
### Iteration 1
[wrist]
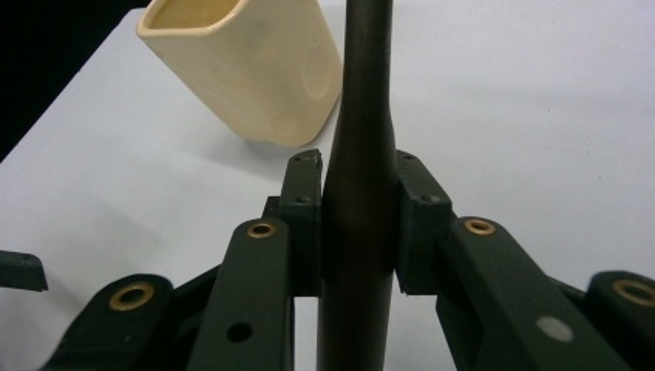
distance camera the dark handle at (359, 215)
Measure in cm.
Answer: About 8 centimetres
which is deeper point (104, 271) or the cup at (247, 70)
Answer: Point (104, 271)
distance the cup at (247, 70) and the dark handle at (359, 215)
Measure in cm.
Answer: About 13 centimetres

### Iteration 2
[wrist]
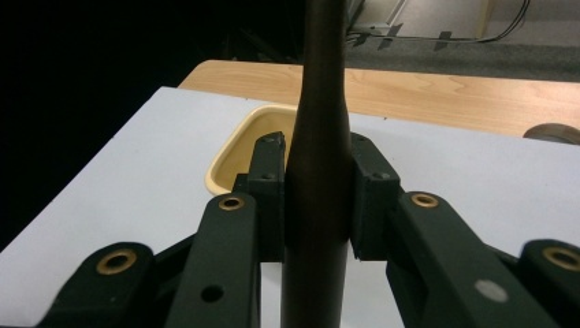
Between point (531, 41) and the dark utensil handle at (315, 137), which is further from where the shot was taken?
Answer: Point (531, 41)

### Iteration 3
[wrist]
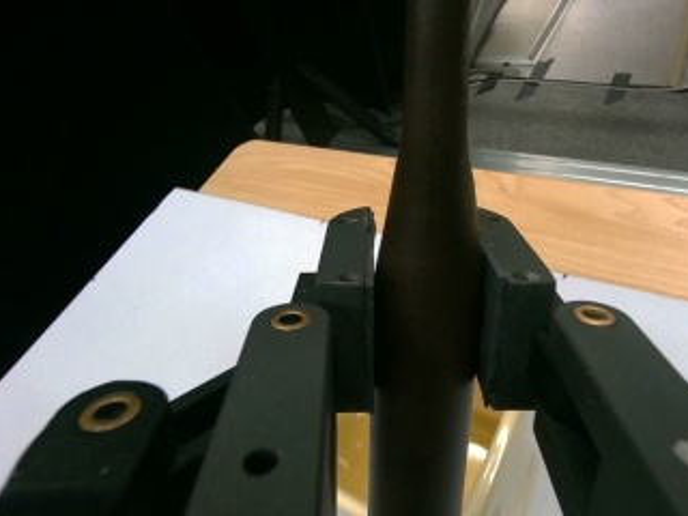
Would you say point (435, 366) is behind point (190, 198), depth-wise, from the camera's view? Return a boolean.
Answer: False
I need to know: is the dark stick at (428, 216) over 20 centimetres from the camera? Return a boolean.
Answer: False
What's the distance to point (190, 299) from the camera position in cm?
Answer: About 40 centimetres
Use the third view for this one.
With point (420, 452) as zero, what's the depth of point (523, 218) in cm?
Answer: About 27 centimetres
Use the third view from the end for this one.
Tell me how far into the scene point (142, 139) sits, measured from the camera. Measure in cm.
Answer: About 33 centimetres
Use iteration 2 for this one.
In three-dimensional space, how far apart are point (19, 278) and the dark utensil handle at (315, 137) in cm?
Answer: About 45 centimetres
